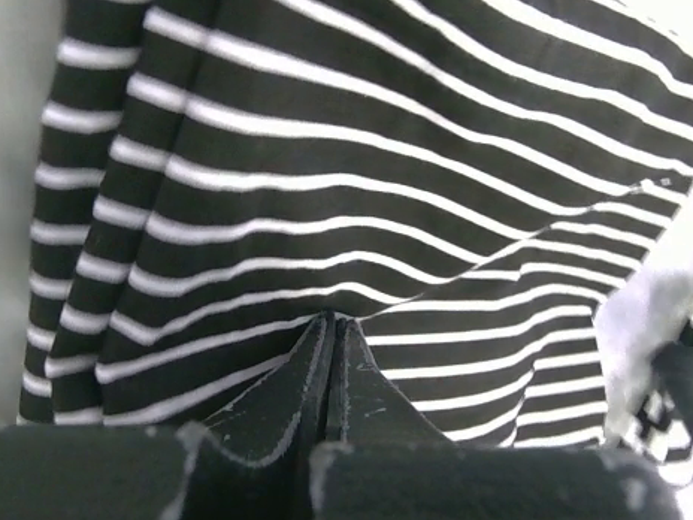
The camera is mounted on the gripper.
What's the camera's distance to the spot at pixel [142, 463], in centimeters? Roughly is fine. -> Looks like 3 cm.
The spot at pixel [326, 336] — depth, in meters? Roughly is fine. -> It's 0.13 m away.
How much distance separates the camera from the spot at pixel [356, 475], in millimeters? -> 32 mm.
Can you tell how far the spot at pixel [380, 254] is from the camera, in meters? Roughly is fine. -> The spot at pixel [380, 254] sits about 0.15 m away.
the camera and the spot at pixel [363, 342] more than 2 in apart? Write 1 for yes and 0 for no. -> 1
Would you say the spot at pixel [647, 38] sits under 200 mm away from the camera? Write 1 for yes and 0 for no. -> 1
